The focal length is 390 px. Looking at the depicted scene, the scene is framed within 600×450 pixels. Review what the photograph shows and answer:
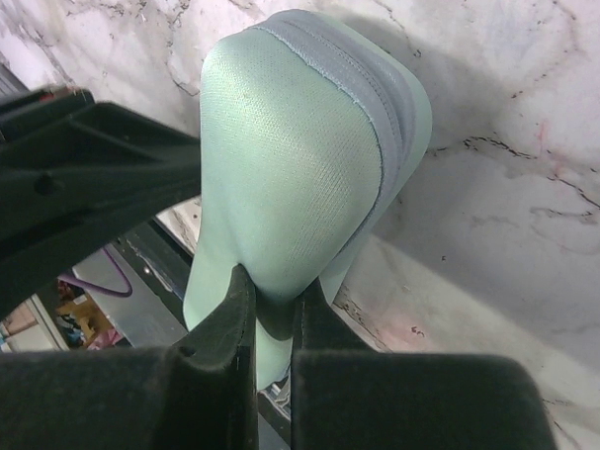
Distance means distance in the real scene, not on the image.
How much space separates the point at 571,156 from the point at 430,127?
38mm

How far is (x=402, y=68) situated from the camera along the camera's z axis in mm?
109

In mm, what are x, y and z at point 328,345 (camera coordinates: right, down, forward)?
(6, 24, 77)

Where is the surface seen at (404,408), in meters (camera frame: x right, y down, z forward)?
(0.008, 0.015, 0.031)

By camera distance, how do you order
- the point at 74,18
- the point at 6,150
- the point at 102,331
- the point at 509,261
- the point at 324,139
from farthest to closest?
the point at 102,331 > the point at 74,18 > the point at 6,150 > the point at 509,261 > the point at 324,139

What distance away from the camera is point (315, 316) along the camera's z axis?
9.5 cm

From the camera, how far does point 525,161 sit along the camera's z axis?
10.7 centimetres

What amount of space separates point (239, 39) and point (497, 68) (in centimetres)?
6.9

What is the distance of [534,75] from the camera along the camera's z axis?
0.317ft

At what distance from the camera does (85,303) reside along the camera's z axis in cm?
224.7

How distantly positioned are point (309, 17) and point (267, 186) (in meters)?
0.051

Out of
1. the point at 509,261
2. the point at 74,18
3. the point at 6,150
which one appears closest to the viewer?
the point at 509,261

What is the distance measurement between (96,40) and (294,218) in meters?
0.256

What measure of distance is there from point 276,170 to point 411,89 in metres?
0.045

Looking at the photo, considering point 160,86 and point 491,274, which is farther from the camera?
point 160,86

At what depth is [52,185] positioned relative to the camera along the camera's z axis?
0.466 feet

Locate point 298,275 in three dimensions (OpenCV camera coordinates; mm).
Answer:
(-1, 14, 111)

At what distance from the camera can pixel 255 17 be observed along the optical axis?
15.5 centimetres

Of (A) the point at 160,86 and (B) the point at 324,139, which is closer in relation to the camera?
(B) the point at 324,139

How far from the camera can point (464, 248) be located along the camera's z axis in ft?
0.441

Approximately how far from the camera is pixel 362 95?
0.092 m

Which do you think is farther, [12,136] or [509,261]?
[12,136]
